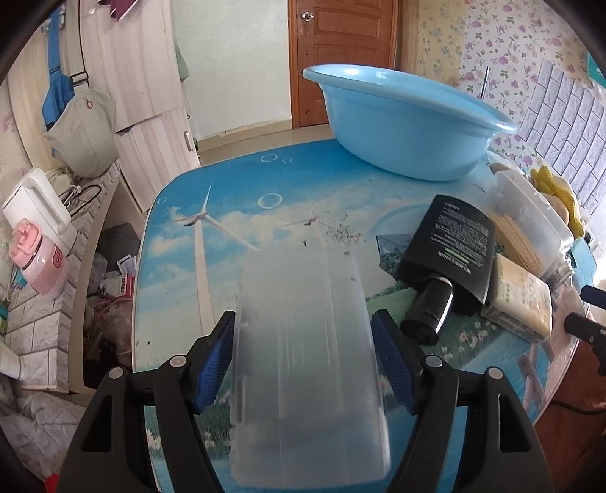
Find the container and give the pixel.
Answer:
[530, 215]

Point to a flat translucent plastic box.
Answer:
[307,372]

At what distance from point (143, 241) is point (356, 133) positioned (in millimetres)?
220

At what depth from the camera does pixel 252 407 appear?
0.267 feet

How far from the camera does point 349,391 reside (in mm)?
84

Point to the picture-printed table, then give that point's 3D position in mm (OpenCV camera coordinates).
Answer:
[235, 212], at (-58, -35, 186)

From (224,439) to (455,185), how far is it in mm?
298

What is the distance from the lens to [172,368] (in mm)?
65

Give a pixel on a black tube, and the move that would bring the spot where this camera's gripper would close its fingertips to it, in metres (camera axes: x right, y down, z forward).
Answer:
(451, 242), offset (0.094, -0.042, -0.003)

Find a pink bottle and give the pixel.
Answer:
[42, 265]

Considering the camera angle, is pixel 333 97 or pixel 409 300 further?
pixel 333 97

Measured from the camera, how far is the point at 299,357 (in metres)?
0.096

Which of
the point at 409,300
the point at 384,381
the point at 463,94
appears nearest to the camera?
the point at 384,381

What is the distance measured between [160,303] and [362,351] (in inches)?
5.08

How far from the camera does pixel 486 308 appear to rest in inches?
4.37

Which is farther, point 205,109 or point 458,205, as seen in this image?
point 205,109

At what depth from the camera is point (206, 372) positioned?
0.231ft

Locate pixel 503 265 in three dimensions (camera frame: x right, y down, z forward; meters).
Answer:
(0.135, 0.008, 0.115)

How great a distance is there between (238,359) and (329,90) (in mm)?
221

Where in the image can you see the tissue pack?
(519,300)

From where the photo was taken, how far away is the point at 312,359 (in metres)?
0.095

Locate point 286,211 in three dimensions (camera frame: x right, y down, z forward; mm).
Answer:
(-14, -35, 184)

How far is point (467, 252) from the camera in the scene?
12.2 centimetres
